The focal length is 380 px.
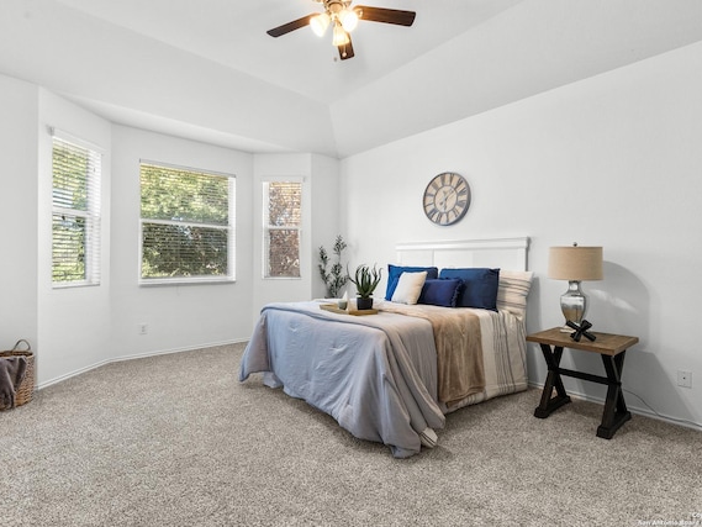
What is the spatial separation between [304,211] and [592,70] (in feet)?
11.8

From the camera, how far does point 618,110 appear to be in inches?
117

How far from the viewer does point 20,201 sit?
3.21 metres

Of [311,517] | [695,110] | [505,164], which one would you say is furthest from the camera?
[505,164]

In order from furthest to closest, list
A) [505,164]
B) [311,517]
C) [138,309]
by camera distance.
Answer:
[138,309]
[505,164]
[311,517]

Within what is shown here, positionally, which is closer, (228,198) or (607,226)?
(607,226)

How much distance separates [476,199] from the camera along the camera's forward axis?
3.97m

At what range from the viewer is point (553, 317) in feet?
11.1

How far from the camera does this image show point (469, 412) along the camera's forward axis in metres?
2.84

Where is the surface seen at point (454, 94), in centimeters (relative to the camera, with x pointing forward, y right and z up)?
(381, 103, 168)

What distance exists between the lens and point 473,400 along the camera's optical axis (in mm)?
2954

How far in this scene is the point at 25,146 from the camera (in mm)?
3229

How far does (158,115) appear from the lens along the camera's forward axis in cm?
401

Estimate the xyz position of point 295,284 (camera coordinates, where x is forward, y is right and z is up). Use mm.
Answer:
(5383, -780, -295)

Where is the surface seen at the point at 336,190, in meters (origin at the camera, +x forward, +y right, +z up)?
(5.71, -0.22, 1.09)

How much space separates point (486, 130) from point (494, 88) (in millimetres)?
418

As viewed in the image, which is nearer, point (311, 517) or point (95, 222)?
point (311, 517)

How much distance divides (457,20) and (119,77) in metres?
2.99

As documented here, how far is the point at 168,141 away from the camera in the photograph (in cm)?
468

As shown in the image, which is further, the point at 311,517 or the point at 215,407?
the point at 215,407

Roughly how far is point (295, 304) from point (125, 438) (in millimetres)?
1616

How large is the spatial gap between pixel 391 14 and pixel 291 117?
7.99 feet

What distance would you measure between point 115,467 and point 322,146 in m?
4.30
